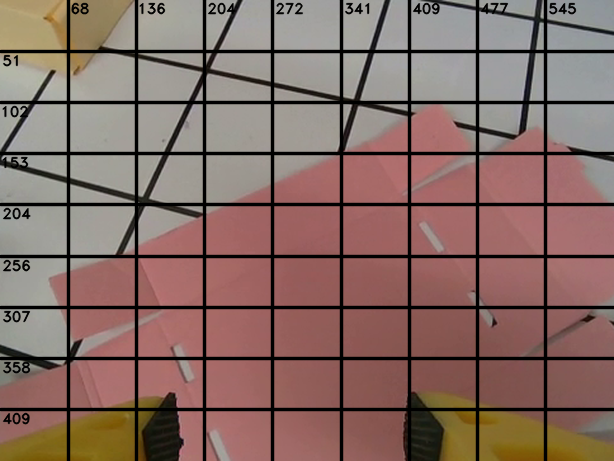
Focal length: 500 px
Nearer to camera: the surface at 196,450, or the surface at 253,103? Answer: The surface at 196,450
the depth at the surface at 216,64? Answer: 12.8 inches
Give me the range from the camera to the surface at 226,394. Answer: 9.3 inches
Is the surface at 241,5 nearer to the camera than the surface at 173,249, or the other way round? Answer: The surface at 173,249
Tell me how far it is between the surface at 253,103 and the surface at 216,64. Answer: 1.7 inches
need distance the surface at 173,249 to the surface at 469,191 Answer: 6.6 inches
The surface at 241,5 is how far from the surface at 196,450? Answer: 11.3 inches
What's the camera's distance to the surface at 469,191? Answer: 11.2 inches
